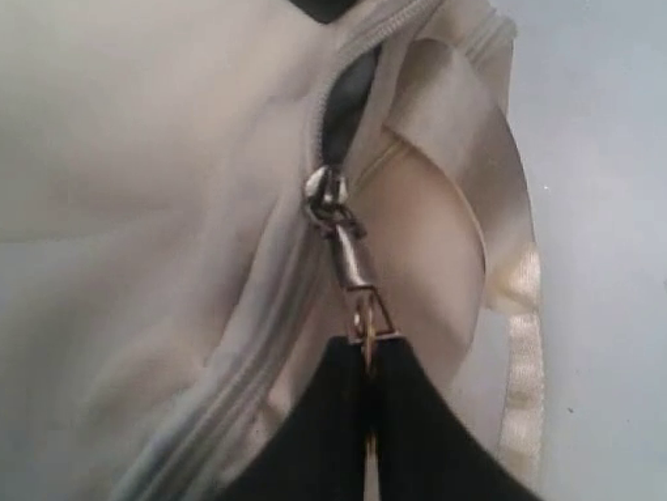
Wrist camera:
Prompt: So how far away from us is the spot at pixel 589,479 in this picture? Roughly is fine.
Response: 28 centimetres

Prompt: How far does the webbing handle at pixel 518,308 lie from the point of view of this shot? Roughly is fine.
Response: 29 centimetres

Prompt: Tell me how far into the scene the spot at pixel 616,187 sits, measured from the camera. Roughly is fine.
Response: 35 centimetres

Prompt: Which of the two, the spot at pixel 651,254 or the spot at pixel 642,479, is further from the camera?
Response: The spot at pixel 651,254

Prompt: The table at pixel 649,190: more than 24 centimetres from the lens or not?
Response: Yes

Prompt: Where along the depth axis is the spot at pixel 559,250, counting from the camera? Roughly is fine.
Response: 33 centimetres

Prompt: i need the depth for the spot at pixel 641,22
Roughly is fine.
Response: 42 centimetres

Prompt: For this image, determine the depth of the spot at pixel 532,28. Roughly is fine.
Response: 41 centimetres

